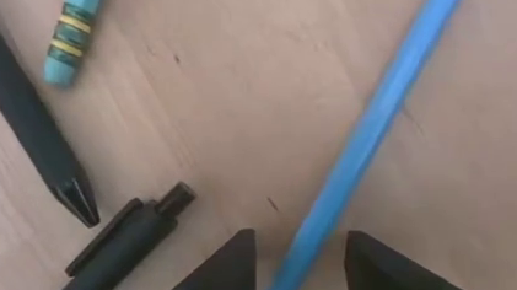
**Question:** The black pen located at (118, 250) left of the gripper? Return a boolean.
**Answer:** True

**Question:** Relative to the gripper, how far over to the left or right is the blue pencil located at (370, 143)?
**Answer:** 1.3 cm to the right, roughly.

